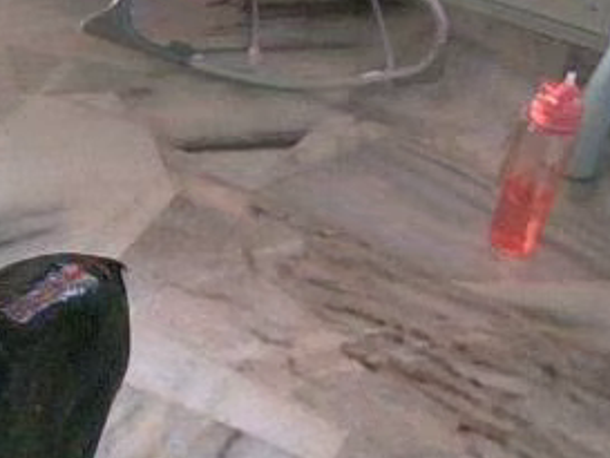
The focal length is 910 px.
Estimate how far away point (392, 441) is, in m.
1.032
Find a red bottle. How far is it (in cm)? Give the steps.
Location: (539, 148)
Edge pixels: (508, 153), (561, 172)
Size in the image = sqrt((561 - 508)^2 + (172 - 153)^2) = 56 px
Physical size ≈ 7.6 cm
Distance = focal length * physical size / size in the image = 910 * 7.6 / 56 = 123.5 cm
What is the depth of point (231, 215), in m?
1.294
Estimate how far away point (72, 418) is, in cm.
8.7
